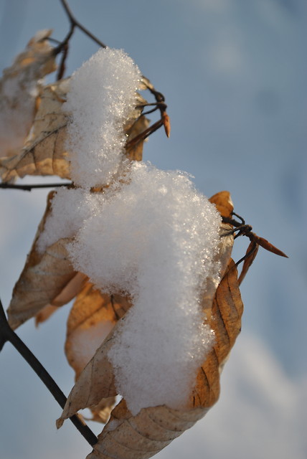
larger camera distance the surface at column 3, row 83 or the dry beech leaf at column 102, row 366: surface at column 3, row 83
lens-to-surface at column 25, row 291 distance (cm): 19.0
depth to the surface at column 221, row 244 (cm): 17.1
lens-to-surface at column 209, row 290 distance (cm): 16.3
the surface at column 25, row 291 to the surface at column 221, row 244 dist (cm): 5.7
